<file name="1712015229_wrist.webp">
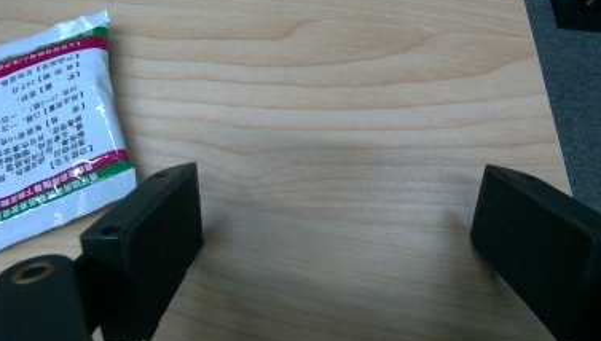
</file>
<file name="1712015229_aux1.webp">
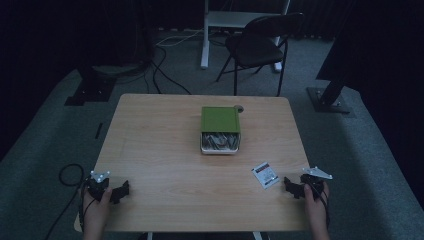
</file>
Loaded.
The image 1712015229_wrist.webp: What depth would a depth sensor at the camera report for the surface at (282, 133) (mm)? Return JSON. {"result_mm": 119}
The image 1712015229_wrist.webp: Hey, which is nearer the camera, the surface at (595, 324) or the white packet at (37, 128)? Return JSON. {"result": "surface at (595, 324)"}
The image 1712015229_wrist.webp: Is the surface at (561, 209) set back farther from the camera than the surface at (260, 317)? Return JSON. {"result": false}
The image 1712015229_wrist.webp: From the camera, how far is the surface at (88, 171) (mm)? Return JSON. {"result_mm": 104}
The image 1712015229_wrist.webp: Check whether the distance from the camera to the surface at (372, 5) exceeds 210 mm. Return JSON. {"result": false}
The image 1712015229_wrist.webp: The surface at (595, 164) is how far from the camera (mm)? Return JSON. {"result_mm": 806}
